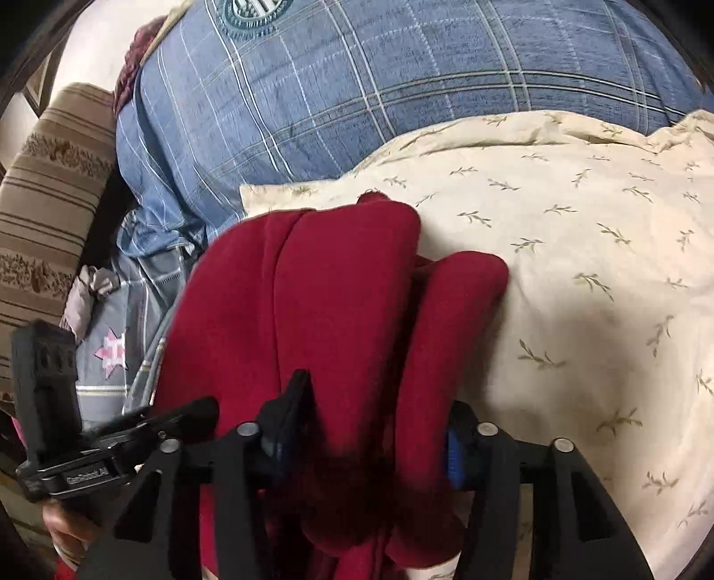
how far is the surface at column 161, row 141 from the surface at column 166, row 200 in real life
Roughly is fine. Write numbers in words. five inches
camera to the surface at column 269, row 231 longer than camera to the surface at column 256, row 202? no
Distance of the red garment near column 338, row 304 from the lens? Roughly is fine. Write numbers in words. four inches
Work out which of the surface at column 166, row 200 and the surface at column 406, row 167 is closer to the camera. the surface at column 406, row 167
